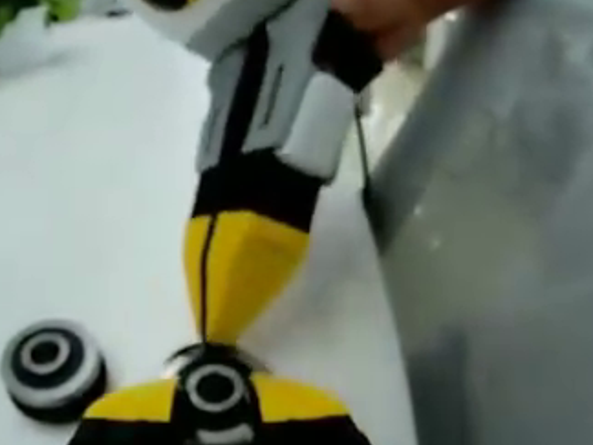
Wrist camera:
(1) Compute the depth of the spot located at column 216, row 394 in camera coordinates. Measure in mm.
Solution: 122 mm
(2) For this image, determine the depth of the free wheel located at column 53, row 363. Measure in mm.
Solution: 115 mm
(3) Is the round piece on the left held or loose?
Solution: It is resting loose on the white surface.
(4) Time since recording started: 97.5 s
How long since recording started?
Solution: It has been 97.5 seconds since recording started.
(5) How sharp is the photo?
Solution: Blurry and soft
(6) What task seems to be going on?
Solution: Handling or assembling round, wheel-like parts
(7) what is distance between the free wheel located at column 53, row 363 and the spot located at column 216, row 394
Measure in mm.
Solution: 61 mm
